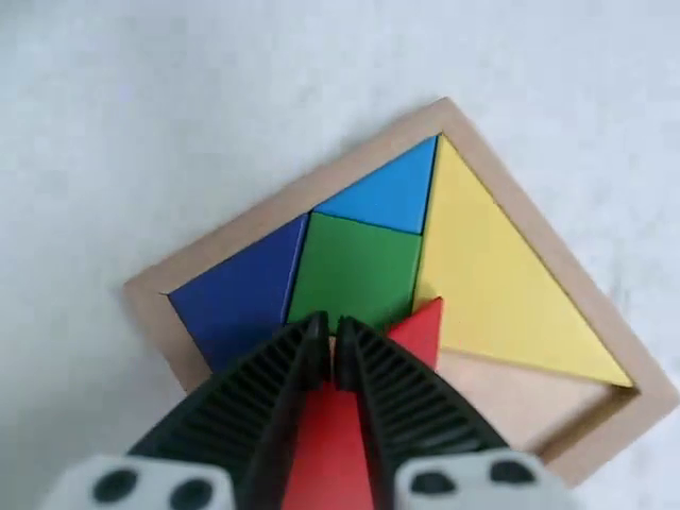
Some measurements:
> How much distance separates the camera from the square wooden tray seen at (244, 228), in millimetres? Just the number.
159
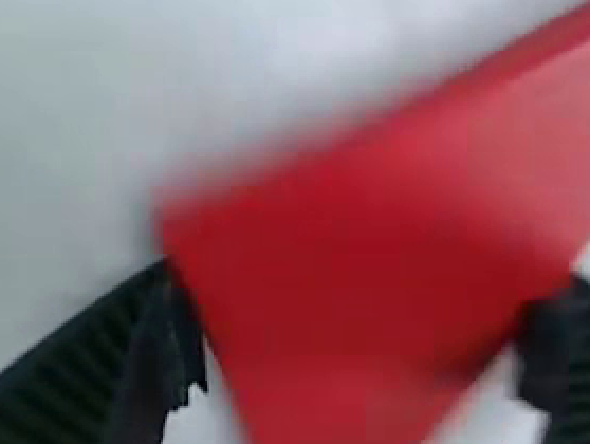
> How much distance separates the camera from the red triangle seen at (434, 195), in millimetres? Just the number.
111
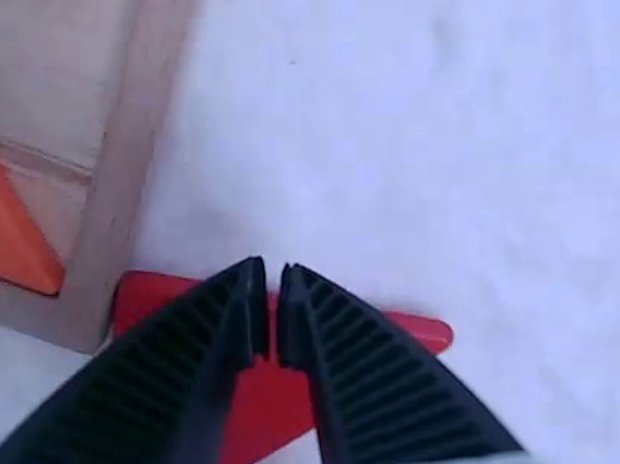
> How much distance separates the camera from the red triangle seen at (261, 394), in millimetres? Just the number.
143
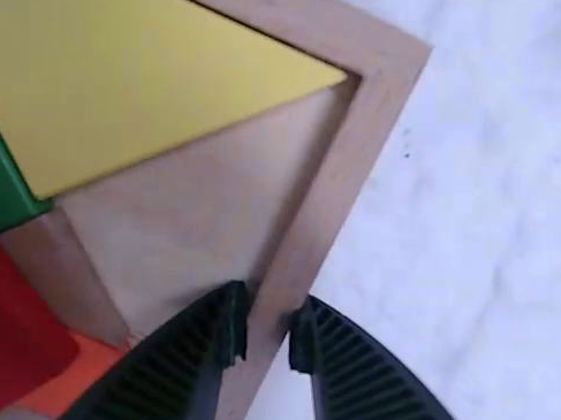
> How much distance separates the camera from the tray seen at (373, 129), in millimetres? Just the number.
119
